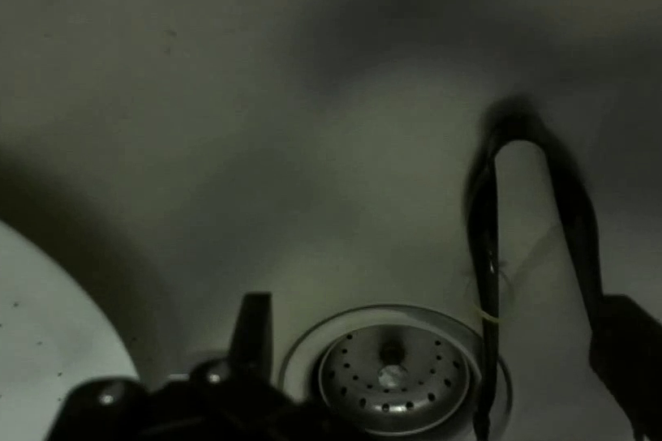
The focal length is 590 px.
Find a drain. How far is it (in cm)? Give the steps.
Location: (394, 378)
Edges: (319, 380), (470, 380)
Span in the image = 470 - 319 = 151 px
True span ≈ 7.7 cm
Distance = focal length · true span / span in the image = 590 · 7.7 / 151 = 30.1 cm
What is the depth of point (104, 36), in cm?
22.1
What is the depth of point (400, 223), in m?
0.25
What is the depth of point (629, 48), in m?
0.20
